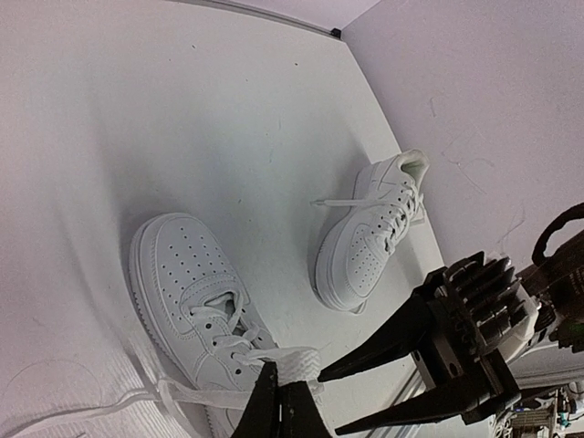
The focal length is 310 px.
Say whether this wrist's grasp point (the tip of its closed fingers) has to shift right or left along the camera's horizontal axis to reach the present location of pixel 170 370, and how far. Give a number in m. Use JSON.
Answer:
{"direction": "left", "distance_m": 0.102}

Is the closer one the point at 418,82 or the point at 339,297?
the point at 339,297

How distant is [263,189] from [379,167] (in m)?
0.21

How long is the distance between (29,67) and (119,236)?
0.21m

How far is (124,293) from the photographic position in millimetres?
239

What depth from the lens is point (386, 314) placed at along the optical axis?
0.46 meters

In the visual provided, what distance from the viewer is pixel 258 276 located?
33.5 cm

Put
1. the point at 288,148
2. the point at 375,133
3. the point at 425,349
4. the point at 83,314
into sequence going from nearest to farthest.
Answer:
the point at 425,349 → the point at 83,314 → the point at 288,148 → the point at 375,133

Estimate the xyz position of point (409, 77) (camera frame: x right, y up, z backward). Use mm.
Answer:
(301, 327, -659)

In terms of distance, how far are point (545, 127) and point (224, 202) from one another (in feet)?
2.14

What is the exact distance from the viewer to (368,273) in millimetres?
369

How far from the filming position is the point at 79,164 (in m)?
0.24

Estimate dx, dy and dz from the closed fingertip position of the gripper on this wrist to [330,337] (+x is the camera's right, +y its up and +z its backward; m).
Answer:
(0.059, -0.107, -0.281)

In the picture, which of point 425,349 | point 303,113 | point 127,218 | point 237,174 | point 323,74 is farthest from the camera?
point 323,74

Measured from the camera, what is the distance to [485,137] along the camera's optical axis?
0.57 m

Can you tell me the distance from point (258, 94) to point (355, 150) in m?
0.21

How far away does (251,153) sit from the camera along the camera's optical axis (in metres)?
0.38

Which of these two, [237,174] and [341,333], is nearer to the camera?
[237,174]

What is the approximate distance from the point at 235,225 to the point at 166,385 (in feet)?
0.59

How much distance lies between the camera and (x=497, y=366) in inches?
5.36

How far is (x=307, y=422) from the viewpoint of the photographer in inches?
2.36

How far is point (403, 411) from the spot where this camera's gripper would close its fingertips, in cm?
9.9

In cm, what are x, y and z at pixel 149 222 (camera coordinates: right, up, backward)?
(-11.4, -0.8, -24.6)

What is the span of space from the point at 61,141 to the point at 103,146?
4.3cm

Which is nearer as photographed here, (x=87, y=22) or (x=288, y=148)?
(x=87, y=22)

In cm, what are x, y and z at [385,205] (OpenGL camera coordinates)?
(13.4, 1.0, -39.5)

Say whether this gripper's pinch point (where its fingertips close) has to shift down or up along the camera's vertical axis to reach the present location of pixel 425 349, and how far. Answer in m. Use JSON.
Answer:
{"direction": "down", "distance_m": 0.044}
